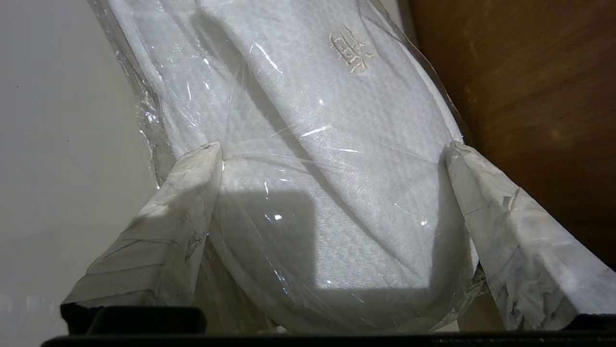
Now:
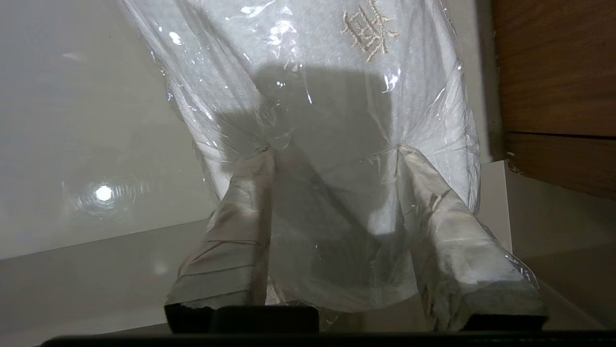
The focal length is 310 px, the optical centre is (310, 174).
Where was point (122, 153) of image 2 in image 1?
out of view
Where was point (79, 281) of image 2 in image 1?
out of view
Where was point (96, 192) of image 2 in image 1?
out of view
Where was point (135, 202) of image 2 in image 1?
out of view
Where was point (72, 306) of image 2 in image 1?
out of view
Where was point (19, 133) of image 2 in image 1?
out of view
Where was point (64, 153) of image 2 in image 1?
out of view
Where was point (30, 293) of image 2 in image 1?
out of view
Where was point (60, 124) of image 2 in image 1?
out of view
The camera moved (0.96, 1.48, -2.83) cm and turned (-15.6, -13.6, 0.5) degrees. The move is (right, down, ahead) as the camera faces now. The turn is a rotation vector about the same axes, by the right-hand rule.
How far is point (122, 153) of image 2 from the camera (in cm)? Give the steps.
Same point in image 1: out of view, so can't triangulate
Estimated depth: about 34.0 cm
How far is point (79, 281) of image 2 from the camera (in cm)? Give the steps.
Same point in image 1: out of view, so can't triangulate
Estimated depth: about 38.5 cm
